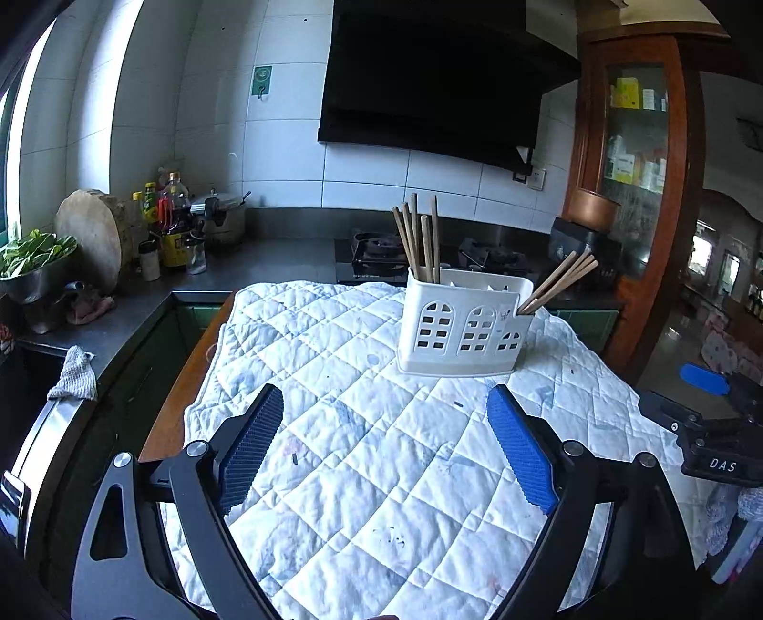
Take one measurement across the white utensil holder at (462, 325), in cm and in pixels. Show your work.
Actual size: about 15.7 cm
Opposite edges: (459, 376), (472, 272)
Apparent size = sqrt((472 - 459)^2 + (376 - 272)^2) = 105 px
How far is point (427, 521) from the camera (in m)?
0.220
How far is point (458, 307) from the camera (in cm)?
37.2
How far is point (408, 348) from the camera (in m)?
0.407
